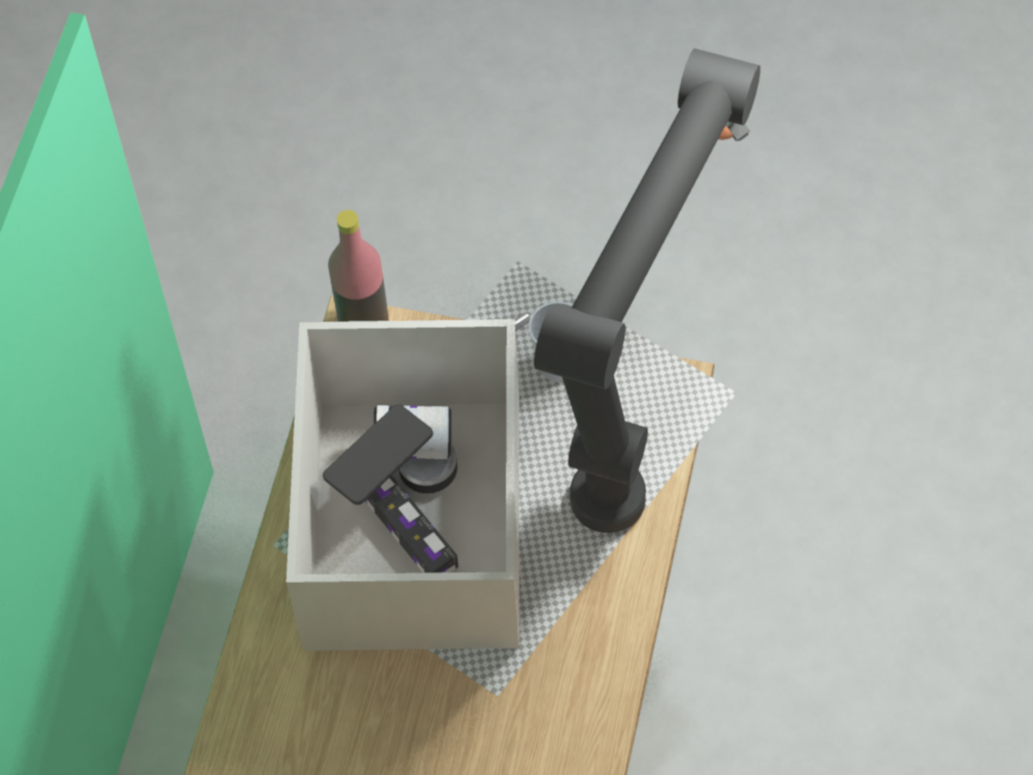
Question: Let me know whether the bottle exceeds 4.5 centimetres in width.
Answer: Yes.

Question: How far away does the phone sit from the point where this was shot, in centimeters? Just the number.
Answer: 356

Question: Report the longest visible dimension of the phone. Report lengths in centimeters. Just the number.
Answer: 16

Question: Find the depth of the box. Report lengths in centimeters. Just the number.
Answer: 360

